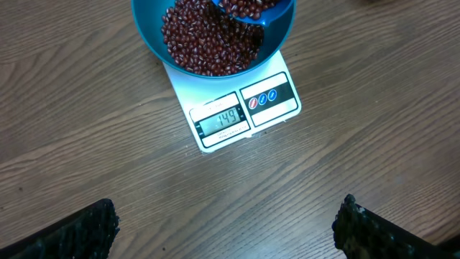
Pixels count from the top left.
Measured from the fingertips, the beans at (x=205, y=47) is 0.23 m away.
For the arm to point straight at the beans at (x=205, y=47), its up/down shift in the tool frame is 0.04 m up.
